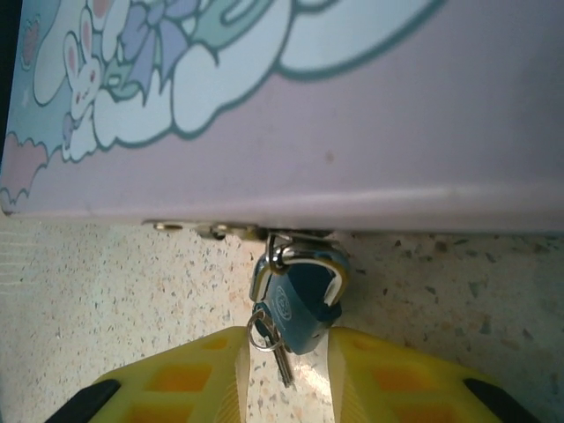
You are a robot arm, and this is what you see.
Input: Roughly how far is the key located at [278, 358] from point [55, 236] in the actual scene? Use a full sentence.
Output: The Euclidean distance from the key located at [278, 358] to point [55, 236] measures 26.2 centimetres.
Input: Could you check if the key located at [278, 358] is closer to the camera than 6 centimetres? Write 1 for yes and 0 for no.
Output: 0
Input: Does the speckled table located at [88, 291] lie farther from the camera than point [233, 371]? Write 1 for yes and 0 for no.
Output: 1
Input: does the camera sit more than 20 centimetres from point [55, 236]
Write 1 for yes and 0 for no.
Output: 1
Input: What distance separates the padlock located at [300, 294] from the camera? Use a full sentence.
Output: From the lens, the padlock located at [300, 294] is about 8.1 centimetres away.
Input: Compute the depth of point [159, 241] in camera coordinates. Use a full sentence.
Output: Measured from the camera, point [159, 241] is 18.0 centimetres away.
